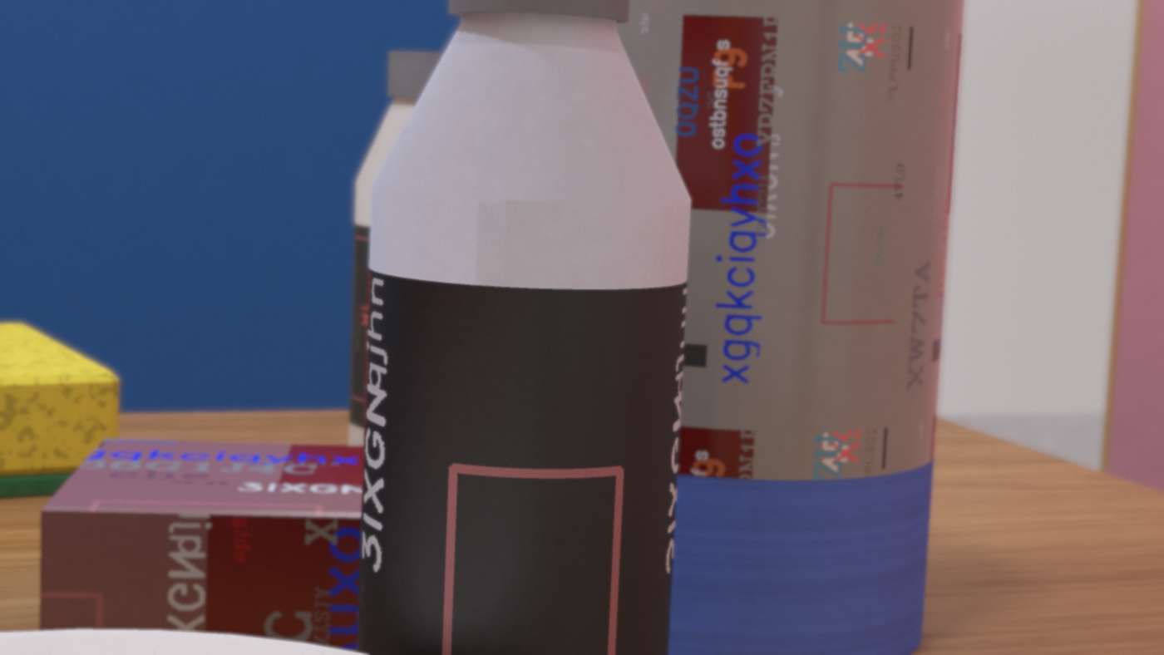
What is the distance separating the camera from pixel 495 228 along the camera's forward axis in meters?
0.28

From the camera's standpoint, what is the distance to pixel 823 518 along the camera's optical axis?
0.36 metres

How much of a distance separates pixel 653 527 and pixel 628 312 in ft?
0.12

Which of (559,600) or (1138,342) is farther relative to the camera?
(1138,342)

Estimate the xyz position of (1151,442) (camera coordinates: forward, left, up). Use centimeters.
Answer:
(74.9, -23.2, -4.7)

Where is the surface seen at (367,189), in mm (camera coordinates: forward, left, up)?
(526, 62, 39)

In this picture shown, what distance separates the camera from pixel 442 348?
0.29 metres

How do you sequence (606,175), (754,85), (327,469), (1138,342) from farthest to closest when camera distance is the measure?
(1138,342) → (327,469) → (754,85) → (606,175)

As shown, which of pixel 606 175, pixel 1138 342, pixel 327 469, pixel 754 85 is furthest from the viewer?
pixel 1138 342

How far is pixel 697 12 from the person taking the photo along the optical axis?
13.65 inches

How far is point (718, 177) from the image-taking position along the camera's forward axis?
34.9 centimetres

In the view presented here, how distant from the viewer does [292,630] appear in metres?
0.36

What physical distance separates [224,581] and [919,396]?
144 mm

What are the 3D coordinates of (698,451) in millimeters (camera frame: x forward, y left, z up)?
(356, -23, -24)

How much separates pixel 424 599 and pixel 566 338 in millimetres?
48

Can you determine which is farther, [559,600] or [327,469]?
[327,469]

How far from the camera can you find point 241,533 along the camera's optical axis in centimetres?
35.9

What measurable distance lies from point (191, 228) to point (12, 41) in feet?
0.42

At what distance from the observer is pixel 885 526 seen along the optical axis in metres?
0.37

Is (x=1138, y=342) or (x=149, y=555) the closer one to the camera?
(x=149, y=555)

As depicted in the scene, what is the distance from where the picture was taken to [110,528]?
357 mm

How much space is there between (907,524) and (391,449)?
4.95 inches

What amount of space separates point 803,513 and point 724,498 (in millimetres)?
16
